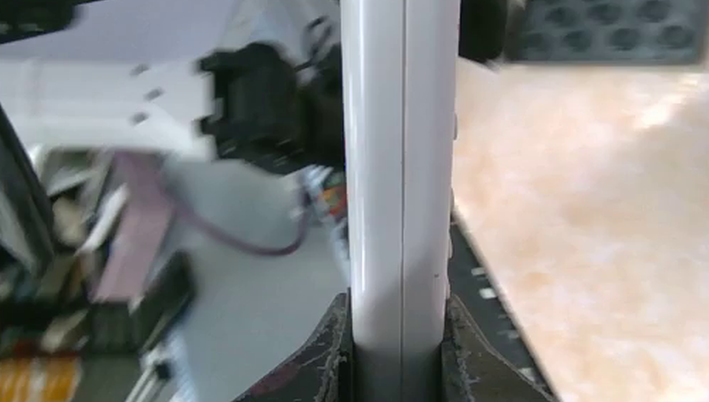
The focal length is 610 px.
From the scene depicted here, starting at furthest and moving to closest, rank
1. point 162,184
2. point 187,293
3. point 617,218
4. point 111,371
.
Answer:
point 111,371
point 162,184
point 187,293
point 617,218

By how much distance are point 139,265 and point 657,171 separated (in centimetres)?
73.8

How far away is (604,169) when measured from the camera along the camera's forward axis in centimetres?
36.6

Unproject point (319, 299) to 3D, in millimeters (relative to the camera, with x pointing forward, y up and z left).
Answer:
(586, -94, 32)

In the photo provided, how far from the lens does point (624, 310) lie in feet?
1.139

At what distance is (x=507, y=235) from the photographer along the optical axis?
0.423m

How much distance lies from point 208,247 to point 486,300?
444mm

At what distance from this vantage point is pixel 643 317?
0.338 metres

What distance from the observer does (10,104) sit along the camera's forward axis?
0.431 meters

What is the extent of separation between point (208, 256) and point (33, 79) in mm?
374

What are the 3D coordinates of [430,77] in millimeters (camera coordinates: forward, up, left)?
(85, 17, -11)

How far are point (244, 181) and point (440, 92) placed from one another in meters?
0.651

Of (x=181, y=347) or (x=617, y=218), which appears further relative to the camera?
(x=181, y=347)

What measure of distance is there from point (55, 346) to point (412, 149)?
3882mm

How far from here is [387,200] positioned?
0.304ft

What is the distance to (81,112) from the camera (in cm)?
43.6

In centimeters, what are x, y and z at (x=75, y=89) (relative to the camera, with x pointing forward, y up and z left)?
(43.8, 7.5, 18.7)

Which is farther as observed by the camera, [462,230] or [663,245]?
[462,230]

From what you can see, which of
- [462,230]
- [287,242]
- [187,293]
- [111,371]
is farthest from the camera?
[111,371]

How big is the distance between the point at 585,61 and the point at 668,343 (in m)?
0.178

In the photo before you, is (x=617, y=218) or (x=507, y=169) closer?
(x=617, y=218)

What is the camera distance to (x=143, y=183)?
0.888 m

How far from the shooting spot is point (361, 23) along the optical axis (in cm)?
8.3
